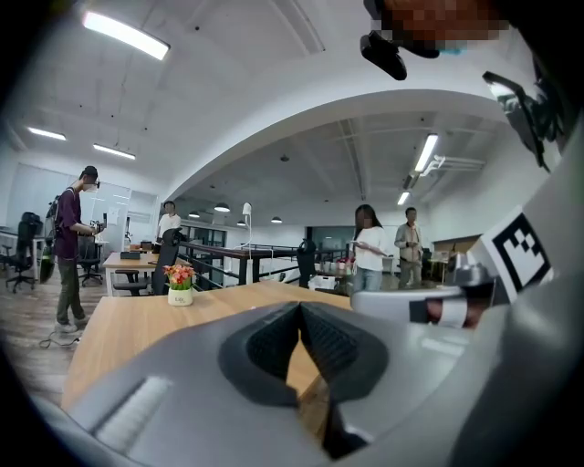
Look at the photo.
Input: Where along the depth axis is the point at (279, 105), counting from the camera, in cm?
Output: Around 109.6 cm
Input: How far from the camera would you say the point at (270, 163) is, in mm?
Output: Around 3561 mm
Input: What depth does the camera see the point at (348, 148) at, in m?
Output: Around 2.787 m
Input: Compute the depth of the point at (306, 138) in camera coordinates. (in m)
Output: Around 2.636 m
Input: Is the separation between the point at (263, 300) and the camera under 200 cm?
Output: Yep
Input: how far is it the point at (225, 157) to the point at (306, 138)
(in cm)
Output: Around 194.1 cm
